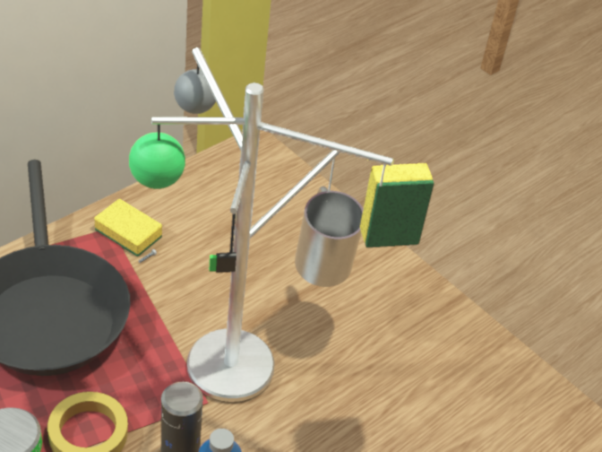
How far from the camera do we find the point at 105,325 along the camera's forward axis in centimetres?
162.7

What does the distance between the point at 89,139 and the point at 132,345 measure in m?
0.597

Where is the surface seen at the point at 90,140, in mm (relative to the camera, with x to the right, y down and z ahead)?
(-399, -163, 2082)

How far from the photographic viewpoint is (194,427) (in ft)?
4.623

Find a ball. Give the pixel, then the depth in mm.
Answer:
(193, 92), 1379 mm

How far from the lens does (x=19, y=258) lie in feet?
5.454

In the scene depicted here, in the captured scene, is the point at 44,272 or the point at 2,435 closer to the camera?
the point at 2,435

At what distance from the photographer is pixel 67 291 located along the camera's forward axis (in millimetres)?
1667

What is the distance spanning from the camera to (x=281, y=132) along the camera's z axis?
126.1 cm

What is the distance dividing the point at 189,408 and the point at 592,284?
174.3 centimetres

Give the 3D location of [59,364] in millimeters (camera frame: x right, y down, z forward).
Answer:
(-346, 198, 1569)

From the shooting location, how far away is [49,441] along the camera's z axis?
1475 millimetres

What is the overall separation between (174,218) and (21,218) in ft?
1.380

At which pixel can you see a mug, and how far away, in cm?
(325, 251), 149.7 cm

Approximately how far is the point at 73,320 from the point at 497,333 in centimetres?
64.7

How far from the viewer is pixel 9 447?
56.25 inches

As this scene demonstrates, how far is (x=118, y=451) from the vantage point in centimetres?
147.5
